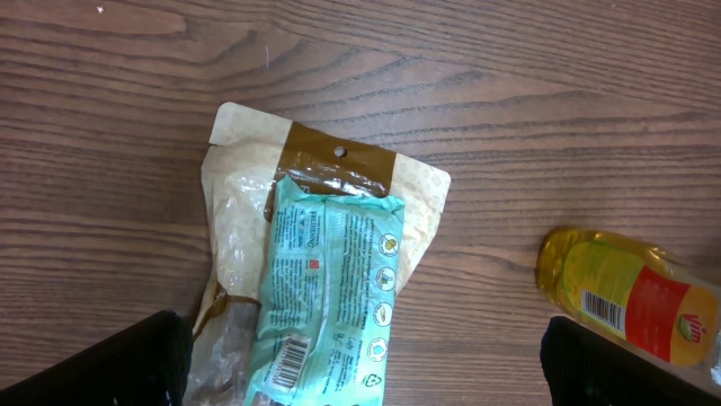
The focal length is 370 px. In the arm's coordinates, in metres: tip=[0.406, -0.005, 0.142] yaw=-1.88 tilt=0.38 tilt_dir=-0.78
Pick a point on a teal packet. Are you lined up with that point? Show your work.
Teal packet: pixel (319, 359)
Where the gripper would land: (325, 242)
Offset right in the picture ≈ -0.005 m
Offset up in the picture ≈ -0.064 m
Picture right, in the arm's axes = (cos(yaw), sin(yaw)) = (cos(-1.88), sin(-1.88)) = (-0.304, -0.953)
Picture up, in the arm's axes = (-sin(yaw), cos(yaw)) = (0.953, -0.304)
Move = offset right × picture right + offset up × picture up = -0.005 × (-0.304, -0.953) + (-0.064) × (0.953, -0.304) = (-0.059, 0.024) m
Target = tip + move = (0.406, -0.005) + (-0.059, 0.024) = (0.347, 0.019) m
Distance to move = √((-0.059)² + 0.024²) = 0.064 m
Lined up (within 0.02 m)? 0.064 ≥ 0.02, so no
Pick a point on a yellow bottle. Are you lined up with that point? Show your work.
Yellow bottle: pixel (616, 282)
Where the gripper would land: (325, 242)
Offset right in the picture ≈ 0.174 m
Offset up in the picture ≈ -0.027 m
Picture right, in the arm's axes = (cos(yaw), sin(yaw)) = (cos(-1.88), sin(-1.88)) = (-0.304, -0.953)
Picture up, in the arm's axes = (-sin(yaw), cos(yaw)) = (0.953, -0.304)
Move = offset right × picture right + offset up × picture up = 0.174 × (-0.304, -0.953) + (-0.027) × (0.953, -0.304) = (-0.079, -0.158) m
Target = tip + move = (0.406, -0.005) + (-0.079, -0.158) = (0.327, -0.163) m
Distance to move = √((-0.079)² + (-0.158)²) = 0.177 m
Lined up (within 0.02 m)? 0.177 ≥ 0.02, so no
